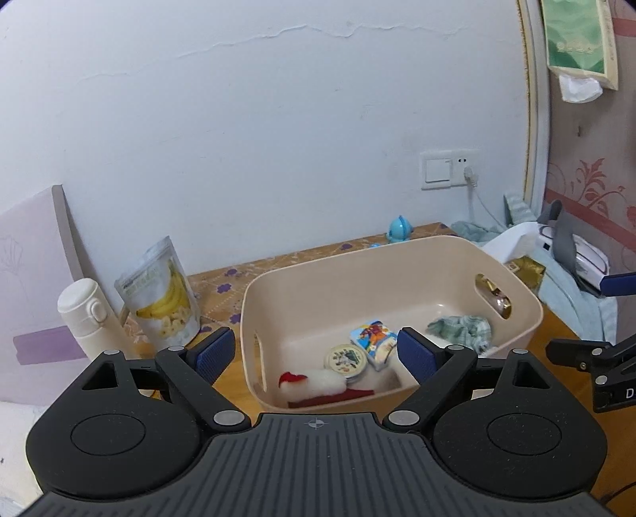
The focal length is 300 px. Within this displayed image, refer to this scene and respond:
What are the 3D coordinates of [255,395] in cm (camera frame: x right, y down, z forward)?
(-4.5, 10.0, 20.1)

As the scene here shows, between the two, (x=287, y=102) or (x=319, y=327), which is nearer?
(x=319, y=327)

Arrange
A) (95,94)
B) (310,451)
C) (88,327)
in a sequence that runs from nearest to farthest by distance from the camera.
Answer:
(310,451), (88,327), (95,94)

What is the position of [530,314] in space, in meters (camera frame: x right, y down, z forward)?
(0.223, 0.056, 0.248)

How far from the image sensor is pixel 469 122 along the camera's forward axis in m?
0.580

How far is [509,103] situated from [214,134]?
0.718 m

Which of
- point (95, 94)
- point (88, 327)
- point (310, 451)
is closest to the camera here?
point (310, 451)

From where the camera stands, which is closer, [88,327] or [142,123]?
[88,327]

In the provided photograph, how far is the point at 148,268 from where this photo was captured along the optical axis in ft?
1.212

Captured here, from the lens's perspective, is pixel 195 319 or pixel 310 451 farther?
pixel 195 319

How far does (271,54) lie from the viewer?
17.22 inches

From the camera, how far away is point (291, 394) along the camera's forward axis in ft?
0.911

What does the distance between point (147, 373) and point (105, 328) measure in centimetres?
26.3

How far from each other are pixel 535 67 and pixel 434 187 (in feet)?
1.618

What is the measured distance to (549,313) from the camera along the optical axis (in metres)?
0.361

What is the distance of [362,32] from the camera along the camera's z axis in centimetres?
44.4

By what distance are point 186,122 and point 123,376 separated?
0.516 meters

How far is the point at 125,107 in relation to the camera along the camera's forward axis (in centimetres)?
41.1

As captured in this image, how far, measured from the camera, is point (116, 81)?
0.380m

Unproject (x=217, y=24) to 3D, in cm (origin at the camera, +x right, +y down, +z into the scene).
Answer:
(-17.8, -42.2, 38.4)

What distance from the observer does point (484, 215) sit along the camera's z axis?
28.22 inches

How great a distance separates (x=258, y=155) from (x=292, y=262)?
22.2 centimetres

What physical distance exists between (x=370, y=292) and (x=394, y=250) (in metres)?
0.066
